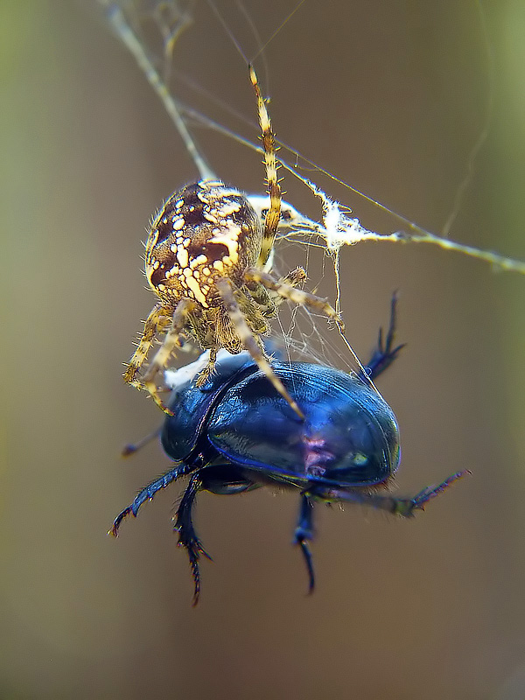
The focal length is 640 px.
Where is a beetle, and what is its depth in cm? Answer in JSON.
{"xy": [283, 442], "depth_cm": 3.7}
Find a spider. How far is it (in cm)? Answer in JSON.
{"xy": [218, 273], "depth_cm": 4.6}
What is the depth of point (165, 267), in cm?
4.7
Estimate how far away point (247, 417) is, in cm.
3.9
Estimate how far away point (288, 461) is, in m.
0.037
